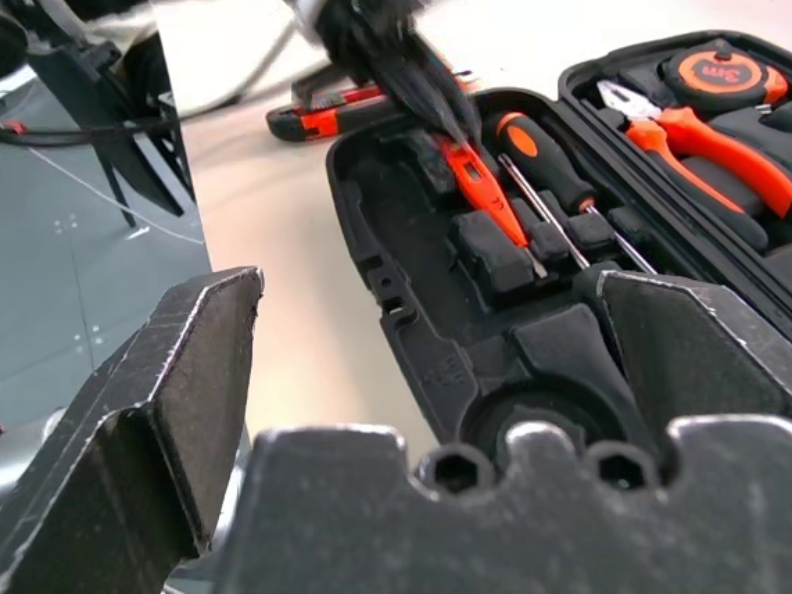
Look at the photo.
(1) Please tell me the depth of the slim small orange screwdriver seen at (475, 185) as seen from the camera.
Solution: It's roughly 28.8 cm from the lens.
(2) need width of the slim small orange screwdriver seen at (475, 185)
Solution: 1.9 cm, roughly.
